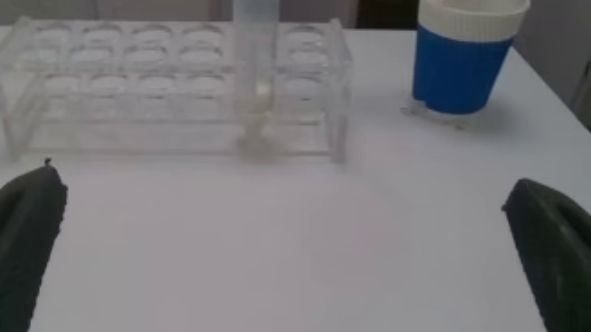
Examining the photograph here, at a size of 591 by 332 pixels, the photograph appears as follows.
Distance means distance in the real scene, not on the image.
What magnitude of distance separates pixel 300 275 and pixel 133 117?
0.183 meters

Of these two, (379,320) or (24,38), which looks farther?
(24,38)

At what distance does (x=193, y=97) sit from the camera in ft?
1.324

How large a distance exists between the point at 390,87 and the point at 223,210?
0.223 meters

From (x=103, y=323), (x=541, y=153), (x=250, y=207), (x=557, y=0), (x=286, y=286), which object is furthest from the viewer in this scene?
(x=557, y=0)

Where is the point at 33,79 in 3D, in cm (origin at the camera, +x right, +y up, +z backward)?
(-17.9, 5.9, -38.7)

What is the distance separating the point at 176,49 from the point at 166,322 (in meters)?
0.210

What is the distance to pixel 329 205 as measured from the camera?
0.379 meters

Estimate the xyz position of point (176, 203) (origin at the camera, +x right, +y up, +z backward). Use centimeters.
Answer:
(-7.7, -2.4, -37.0)

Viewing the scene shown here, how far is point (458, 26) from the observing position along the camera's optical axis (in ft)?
1.406

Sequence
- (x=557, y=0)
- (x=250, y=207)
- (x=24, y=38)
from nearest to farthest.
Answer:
1. (x=250, y=207)
2. (x=24, y=38)
3. (x=557, y=0)

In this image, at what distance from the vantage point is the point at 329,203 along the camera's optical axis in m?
0.381

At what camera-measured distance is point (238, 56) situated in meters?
0.390

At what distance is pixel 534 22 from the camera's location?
63.39 inches

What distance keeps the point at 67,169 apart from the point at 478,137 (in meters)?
0.303

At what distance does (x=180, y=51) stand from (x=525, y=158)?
25.8 centimetres

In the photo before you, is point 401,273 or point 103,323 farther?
point 401,273

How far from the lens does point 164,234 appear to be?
0.346 m

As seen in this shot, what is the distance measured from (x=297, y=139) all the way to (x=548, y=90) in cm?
23.6

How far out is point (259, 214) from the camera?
0.367 metres

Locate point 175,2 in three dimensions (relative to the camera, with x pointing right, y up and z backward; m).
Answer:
(-0.245, 0.327, -1.184)

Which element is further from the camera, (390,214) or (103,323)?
(390,214)

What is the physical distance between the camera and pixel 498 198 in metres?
0.396
